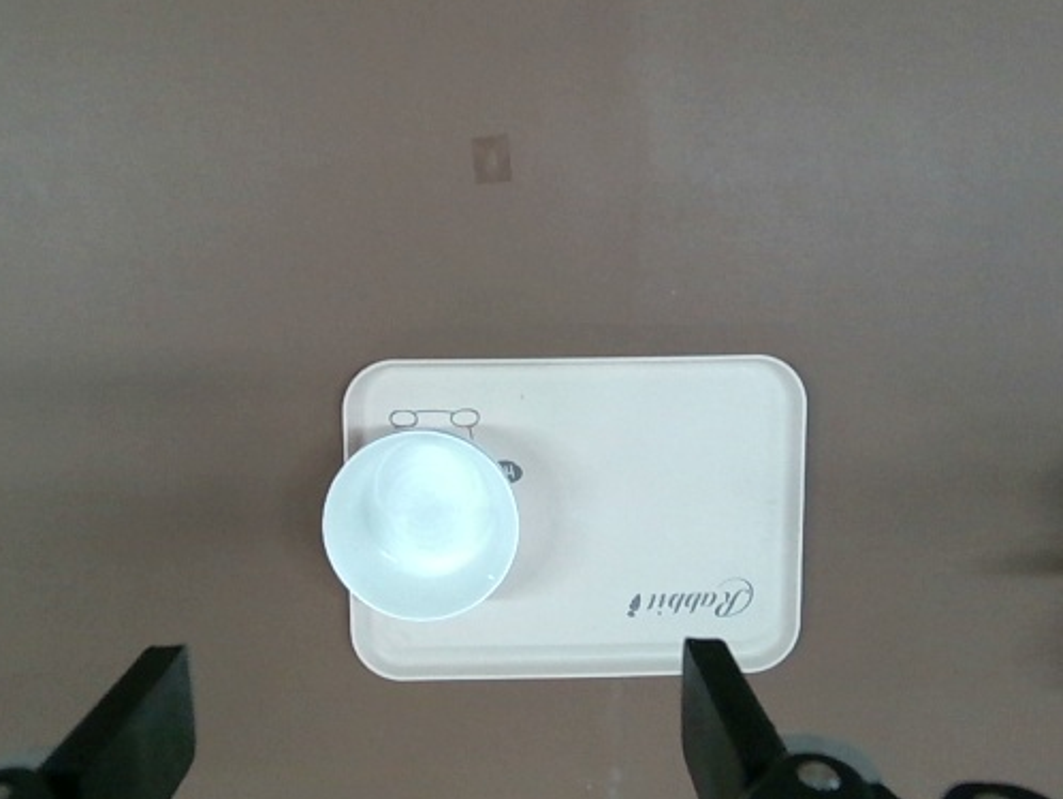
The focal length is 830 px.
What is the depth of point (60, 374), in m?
0.549
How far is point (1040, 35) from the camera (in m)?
0.532
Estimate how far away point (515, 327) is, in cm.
54.9
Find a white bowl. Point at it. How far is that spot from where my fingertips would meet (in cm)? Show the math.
Where the fingertips would meet: pixel (441, 657), depth ≈ 16.4 cm
White bowl: pixel (423, 518), depth ≈ 54.4 cm
Ahead = object depth - fingertip depth = 54.4 - 16.4 = 38.0 cm
Right of the fingertips ≈ -3.5 cm
Down from the fingertips ≈ 5.1 cm
Distance = sqrt(ahead^2 + right^2 + down^2) = sqrt(38.0^2 + (-3.5)^2 + 5.1^2) = 38.5 cm
